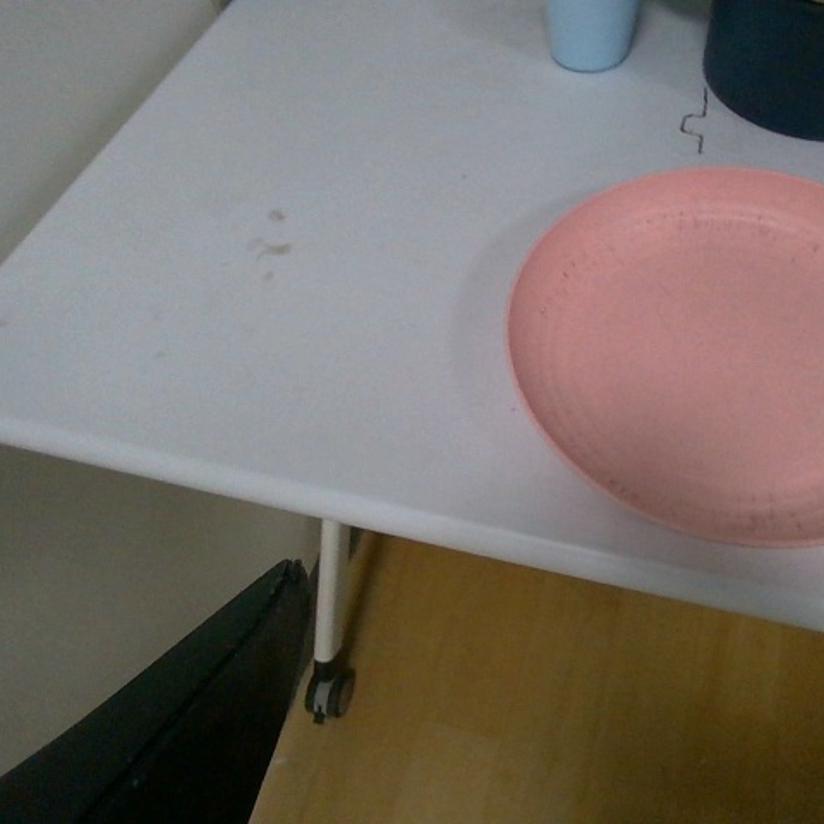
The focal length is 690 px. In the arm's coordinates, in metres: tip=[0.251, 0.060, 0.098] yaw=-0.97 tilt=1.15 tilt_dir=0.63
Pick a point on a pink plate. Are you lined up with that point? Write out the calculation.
Pink plate: pixel (749, 349)
Spot straight below the gripper: (549, 770)
Offset right in the picture: about 0.107 m
Offset up in the picture: about 0.196 m
Picture right, in the arm's axes = (cos(yaw), sin(yaw)) = (cos(-0.97), sin(-0.97)) = (0.565, -0.825)
Picture up, in the arm's axes = (-sin(yaw), cos(yaw)) = (0.825, 0.565)
Move = offset right * picture right + offset up * picture up = 0.107 * (0.565, -0.825) + 0.196 * (0.825, 0.565) = (0.222, 0.022) m
Goal = tip + move = (0.251, 0.060) + (0.222, 0.022) = (0.473, 0.082) m
Length of the move = sqrt(0.222^2 + 0.022^2) = 0.223 m
Lined up (within 0.02 m)? 0.223 >= 0.02, so no
